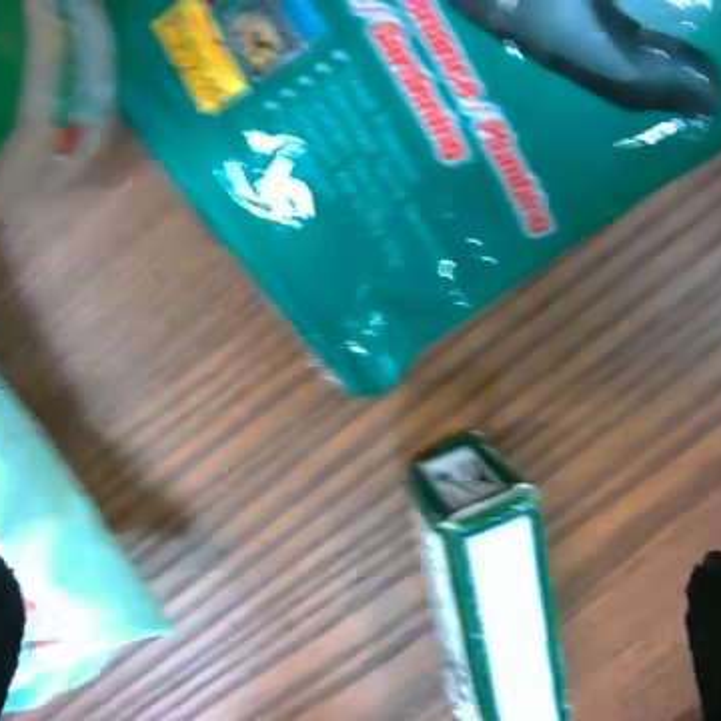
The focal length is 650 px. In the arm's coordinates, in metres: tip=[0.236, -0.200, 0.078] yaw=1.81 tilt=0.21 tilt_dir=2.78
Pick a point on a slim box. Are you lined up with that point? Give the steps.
Slim box: pixel (487, 587)
Going straight down, the gripper lands at: (317, 393)
Error right in the picture ≈ 0.042 m
Error up in the picture ≈ -0.045 m
Picture right, in the arm's axes = (cos(yaw), sin(yaw)) = (cos(1.81), sin(1.81)) = (-0.237, 0.972)
Picture up, in the arm's axes = (-sin(yaw), cos(yaw)) = (-0.972, -0.237)
Move = error right · picture right + error up · picture up = 0.042 · (-0.237, 0.972) + (-0.045) · (-0.972, -0.237) = (0.034, 0.051) m
Goal = tip + move = (0.236, -0.200) + (0.034, 0.051) = (0.270, -0.149) m
Length of the move = √(0.034² + 0.051²) = 0.061 m
Lined up (within 0.02 m)? 0.061 ≥ 0.02, so no
